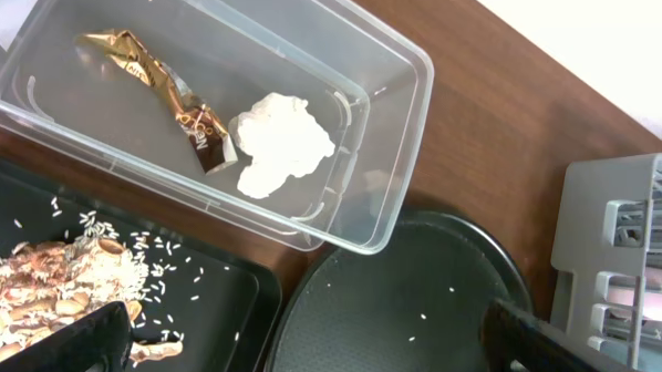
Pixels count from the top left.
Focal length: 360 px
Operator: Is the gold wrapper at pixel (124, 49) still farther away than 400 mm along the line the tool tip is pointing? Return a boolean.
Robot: false
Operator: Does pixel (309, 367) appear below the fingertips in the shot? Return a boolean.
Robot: true
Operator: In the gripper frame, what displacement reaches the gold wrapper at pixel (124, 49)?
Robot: 147 mm to the left, 49 mm up, 236 mm forward
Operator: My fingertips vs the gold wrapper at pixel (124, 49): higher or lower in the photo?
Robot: lower
